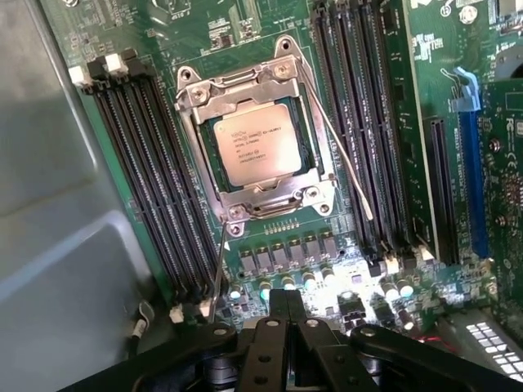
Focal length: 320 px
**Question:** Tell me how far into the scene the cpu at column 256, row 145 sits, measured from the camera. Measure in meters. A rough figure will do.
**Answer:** It's about 0.18 m away.

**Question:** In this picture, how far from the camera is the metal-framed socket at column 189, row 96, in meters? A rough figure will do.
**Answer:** Close to 0.18 m.

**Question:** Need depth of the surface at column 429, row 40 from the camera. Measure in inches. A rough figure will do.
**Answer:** Estimated at 7 in.

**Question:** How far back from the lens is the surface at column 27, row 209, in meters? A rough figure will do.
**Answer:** 0.13 m from the camera.

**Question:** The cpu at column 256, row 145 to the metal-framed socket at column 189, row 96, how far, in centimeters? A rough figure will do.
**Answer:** They're about 5 cm apart.

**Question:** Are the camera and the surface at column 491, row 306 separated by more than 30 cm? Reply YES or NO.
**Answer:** NO

